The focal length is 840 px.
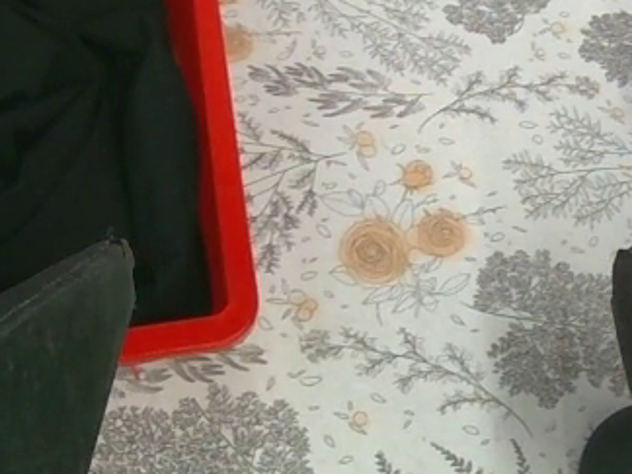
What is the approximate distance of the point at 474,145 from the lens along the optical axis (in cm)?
50.8

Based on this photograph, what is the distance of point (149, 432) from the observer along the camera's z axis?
432 millimetres

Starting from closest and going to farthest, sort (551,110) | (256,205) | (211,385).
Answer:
(211,385)
(256,205)
(551,110)

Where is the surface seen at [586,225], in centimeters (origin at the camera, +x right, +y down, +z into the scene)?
(16.3, -0.7, 49.4)

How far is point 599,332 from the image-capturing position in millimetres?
470

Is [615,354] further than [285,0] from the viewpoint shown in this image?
No

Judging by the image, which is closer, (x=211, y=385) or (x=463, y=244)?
(x=211, y=385)

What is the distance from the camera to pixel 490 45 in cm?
53.7

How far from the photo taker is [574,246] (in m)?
0.49

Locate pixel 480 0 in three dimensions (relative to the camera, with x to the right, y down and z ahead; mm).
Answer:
(112, -160, 551)

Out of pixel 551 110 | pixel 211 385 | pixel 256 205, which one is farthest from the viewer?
pixel 551 110

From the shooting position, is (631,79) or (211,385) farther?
(631,79)

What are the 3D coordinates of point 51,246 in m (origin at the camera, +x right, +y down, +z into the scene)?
(-0.119, 0.003, 0.395)

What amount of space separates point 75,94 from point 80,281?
32.6cm

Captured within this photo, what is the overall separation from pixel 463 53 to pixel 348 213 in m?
0.14

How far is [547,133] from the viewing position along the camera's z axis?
0.52 meters

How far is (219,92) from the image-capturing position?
417 millimetres

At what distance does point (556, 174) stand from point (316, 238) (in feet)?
0.51

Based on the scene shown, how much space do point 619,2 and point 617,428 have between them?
0.973 ft

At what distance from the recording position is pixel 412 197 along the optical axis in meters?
0.49

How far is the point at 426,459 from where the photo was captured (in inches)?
17.23

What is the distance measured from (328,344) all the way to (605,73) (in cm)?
26.2

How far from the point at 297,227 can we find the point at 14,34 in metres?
0.18
